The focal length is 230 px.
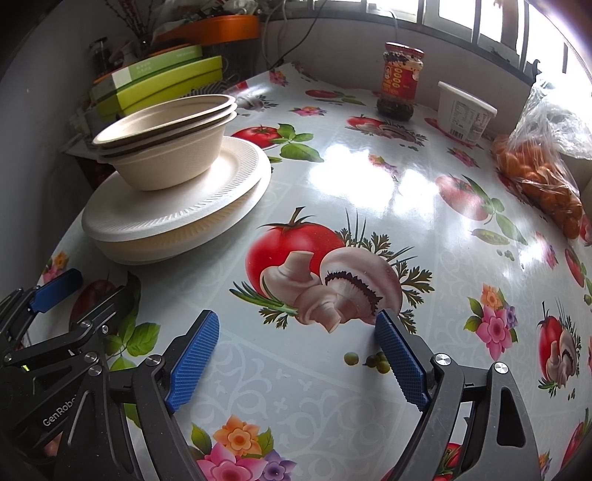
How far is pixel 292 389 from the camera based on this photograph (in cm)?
9.9

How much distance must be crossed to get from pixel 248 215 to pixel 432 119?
42.6cm

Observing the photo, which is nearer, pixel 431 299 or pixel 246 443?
pixel 246 443

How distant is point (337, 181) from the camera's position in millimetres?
192

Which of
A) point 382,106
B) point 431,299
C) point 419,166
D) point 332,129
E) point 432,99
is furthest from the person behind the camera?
point 432,99

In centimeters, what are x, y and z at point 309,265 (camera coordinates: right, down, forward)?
(0.8, 0.9, 14.2)

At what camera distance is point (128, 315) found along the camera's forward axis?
12.0 centimetres

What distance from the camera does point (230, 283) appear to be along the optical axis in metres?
0.14

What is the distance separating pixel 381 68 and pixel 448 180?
1.374 feet

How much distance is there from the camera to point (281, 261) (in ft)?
0.47

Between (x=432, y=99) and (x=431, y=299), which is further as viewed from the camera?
(x=432, y=99)

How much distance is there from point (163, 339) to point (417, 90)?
25.27 inches

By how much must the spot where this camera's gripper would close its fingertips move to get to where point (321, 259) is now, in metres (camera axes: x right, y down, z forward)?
(0.016, -0.032, 0.015)

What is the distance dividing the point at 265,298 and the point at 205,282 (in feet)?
0.13

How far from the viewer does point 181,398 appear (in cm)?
6.3

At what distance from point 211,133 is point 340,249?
0.408 feet

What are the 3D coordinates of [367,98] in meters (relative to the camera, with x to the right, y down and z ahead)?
(0.152, -0.323, 0.384)

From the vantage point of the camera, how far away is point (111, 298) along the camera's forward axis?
4.07 inches

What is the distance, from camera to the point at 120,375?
0.193 ft

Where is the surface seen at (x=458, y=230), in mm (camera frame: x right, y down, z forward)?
(140, -19, 159)

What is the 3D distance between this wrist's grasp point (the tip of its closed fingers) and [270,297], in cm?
1.9

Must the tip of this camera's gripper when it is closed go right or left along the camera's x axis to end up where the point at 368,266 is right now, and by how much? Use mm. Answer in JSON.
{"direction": "right", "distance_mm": 45}

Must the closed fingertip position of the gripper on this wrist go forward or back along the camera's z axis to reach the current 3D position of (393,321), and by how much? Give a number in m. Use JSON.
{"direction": "back", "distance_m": 0.032}

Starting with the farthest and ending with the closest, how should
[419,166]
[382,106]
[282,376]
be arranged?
[382,106]
[419,166]
[282,376]

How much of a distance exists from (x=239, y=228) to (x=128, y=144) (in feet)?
0.34

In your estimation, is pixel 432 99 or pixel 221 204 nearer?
pixel 221 204

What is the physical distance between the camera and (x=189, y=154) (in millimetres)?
141
